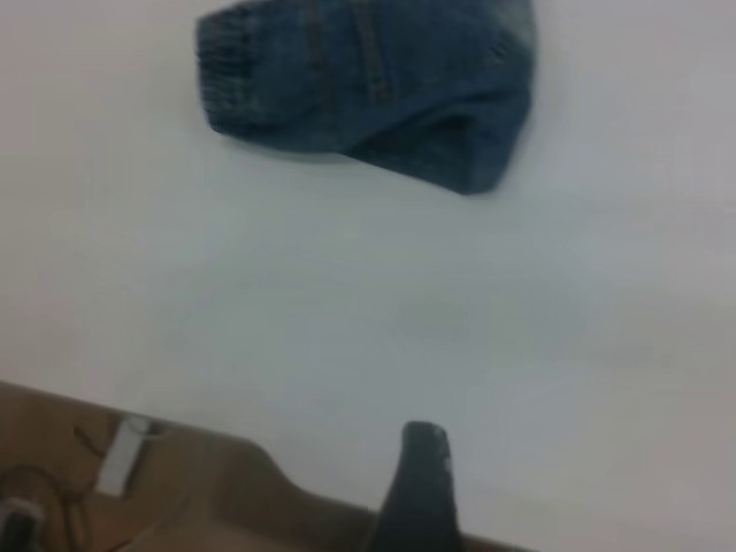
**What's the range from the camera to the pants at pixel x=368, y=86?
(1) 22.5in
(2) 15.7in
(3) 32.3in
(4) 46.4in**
(1) 22.5in

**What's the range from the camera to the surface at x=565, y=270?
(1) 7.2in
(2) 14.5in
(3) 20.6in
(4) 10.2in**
(3) 20.6in

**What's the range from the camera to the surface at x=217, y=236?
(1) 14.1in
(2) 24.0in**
(2) 24.0in

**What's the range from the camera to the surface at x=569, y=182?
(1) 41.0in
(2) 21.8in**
(2) 21.8in

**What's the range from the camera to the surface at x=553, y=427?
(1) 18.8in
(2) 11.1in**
(1) 18.8in

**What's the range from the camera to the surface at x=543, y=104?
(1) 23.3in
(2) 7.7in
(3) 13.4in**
(1) 23.3in

